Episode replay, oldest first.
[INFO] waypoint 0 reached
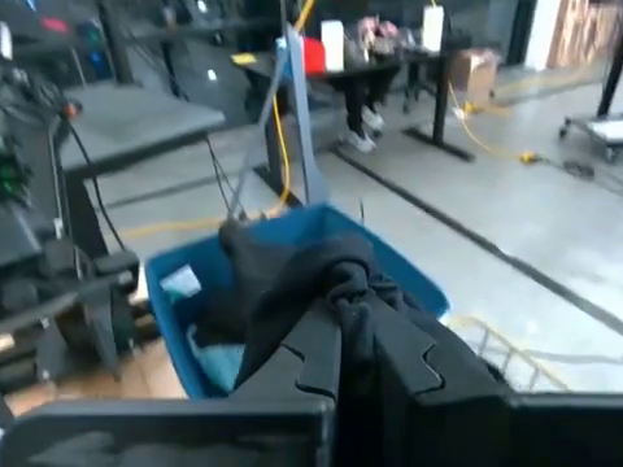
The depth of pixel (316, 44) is 2.4 m.
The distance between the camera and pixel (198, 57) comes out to 3.9 m.
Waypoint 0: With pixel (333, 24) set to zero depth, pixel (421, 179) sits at 0.6 m.
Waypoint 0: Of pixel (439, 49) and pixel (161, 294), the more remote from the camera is pixel (439, 49).
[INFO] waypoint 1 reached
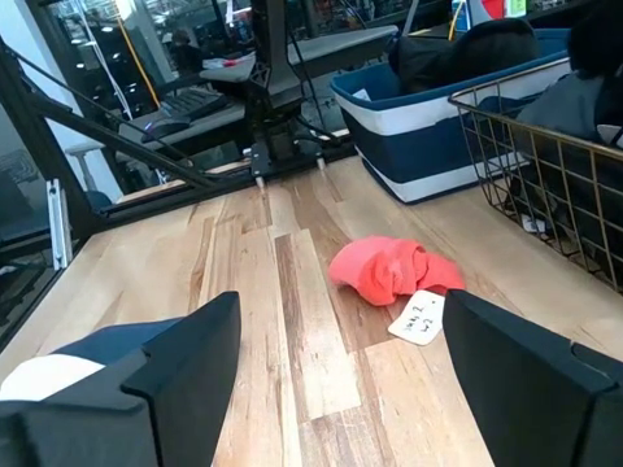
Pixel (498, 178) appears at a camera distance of 0.5 m.
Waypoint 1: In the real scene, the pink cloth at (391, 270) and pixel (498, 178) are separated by 0.2 m, point to point.
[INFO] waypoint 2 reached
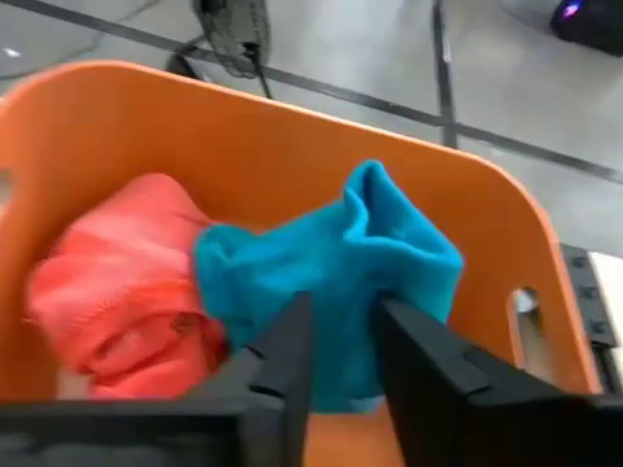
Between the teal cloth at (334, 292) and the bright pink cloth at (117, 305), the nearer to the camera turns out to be the teal cloth.
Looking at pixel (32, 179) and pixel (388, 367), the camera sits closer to pixel (388, 367).
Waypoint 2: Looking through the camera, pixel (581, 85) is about 2.3 m away.
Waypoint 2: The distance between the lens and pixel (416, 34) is 2.1 m.
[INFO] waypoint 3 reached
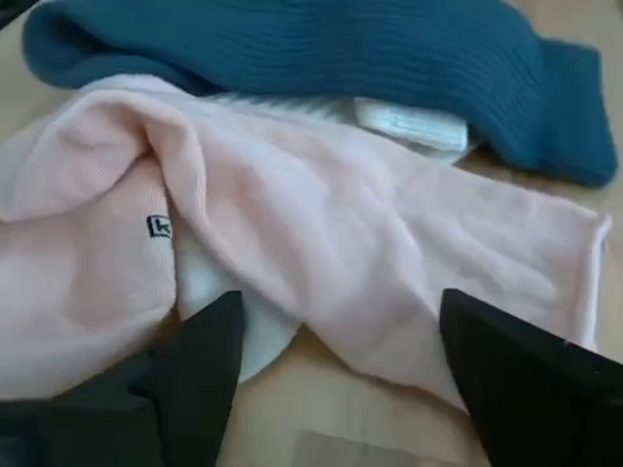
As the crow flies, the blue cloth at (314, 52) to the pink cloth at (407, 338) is 0.1 m.
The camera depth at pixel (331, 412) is 0.1 m.
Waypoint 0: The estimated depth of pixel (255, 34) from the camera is 3.9 m.
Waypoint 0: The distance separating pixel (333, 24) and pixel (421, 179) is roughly 1.2 m.
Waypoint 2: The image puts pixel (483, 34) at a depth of 2.3 m.
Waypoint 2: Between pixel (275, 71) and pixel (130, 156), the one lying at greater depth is pixel (275, 71).
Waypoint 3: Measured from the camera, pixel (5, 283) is 0.1 m away.
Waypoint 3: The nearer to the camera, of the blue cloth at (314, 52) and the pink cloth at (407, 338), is the pink cloth.
